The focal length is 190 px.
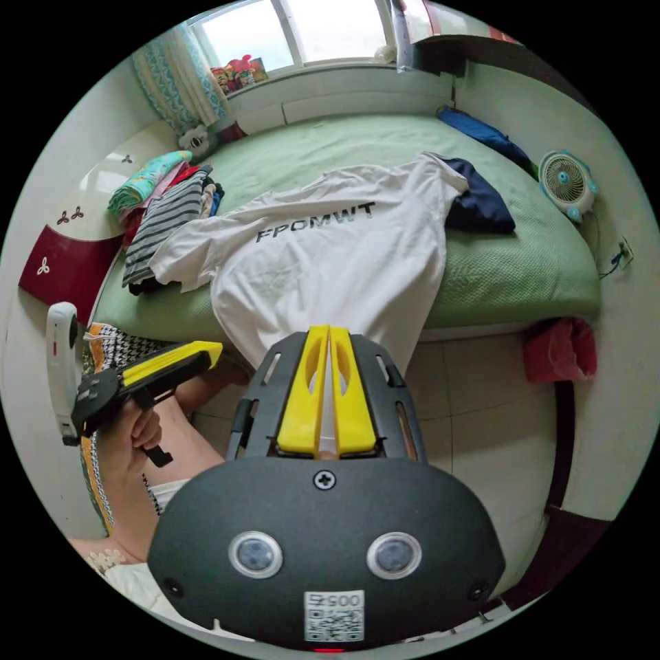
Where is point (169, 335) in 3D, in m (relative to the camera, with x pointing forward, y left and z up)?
(0.456, 0.496, -0.006)

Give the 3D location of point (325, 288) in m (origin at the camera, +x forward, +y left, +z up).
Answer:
(0.316, 0.014, 0.076)

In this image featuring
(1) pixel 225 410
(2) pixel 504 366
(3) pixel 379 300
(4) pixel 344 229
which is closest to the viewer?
(3) pixel 379 300

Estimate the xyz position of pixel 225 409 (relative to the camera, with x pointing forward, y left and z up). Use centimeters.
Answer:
(78.6, 51.1, -35.6)

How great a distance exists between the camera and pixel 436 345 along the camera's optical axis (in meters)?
0.72

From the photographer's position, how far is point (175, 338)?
18.24 inches

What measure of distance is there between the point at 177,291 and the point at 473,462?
115.9 centimetres

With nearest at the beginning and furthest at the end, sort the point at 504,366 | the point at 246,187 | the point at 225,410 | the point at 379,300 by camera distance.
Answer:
the point at 379,300 < the point at 246,187 < the point at 504,366 < the point at 225,410

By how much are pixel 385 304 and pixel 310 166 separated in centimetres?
58.0

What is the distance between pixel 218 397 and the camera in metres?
0.81

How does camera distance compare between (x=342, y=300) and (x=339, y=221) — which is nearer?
(x=342, y=300)

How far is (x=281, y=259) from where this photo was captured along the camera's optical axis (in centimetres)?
36.4

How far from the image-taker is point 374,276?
297 mm

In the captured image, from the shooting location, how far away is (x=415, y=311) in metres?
0.31

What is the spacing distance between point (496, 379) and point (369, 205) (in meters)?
0.81

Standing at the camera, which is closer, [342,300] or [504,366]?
[342,300]

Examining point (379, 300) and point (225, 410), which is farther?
point (225, 410)

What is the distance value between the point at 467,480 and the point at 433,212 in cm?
90.0

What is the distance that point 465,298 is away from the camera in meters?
0.31

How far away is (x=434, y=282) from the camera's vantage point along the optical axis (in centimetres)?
30.1

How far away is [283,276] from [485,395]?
2.734 feet

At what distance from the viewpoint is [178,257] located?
14.25 inches

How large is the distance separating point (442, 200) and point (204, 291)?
555 millimetres
